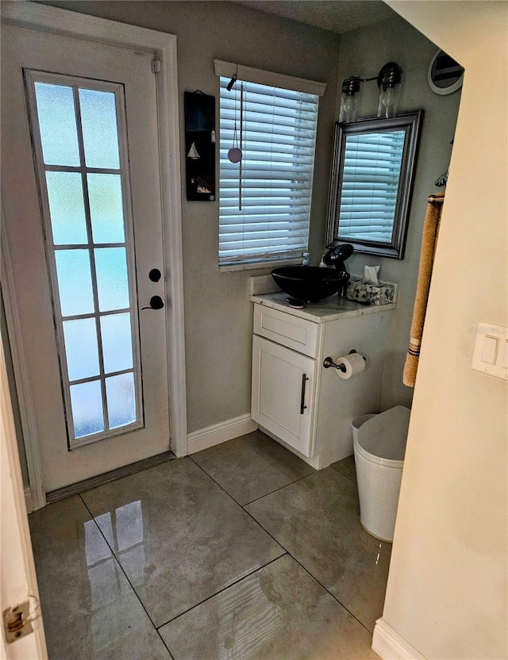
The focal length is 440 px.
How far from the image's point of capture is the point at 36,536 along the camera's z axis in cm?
204

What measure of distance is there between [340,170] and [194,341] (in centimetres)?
140

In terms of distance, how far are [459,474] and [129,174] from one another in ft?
6.28

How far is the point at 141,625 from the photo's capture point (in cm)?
164

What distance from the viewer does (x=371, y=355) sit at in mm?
2613

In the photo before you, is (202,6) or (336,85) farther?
(336,85)

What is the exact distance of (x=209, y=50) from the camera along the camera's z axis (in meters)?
2.19

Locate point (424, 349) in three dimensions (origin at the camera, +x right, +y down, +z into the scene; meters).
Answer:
(0.50, 0.06, 1.27)

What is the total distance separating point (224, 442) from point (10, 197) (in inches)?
72.1

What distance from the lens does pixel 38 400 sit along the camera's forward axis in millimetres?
2141

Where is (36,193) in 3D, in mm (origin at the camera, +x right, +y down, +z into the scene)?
(-959, -599, 1922)

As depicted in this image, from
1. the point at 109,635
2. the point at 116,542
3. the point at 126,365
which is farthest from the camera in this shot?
the point at 126,365

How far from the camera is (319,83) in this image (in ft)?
8.48

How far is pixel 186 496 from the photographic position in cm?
233

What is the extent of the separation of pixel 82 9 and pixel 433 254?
1753mm

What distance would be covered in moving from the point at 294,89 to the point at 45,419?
2251 mm

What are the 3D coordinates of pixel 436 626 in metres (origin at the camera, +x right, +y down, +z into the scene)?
(0.57, 0.93, 1.37)

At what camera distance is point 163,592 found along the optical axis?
5.83ft

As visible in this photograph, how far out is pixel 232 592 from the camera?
5.84 feet

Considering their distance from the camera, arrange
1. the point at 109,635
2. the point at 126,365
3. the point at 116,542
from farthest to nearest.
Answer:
the point at 126,365 → the point at 116,542 → the point at 109,635

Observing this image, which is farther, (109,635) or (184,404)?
(184,404)

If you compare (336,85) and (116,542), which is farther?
(336,85)

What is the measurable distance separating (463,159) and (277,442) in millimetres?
2152
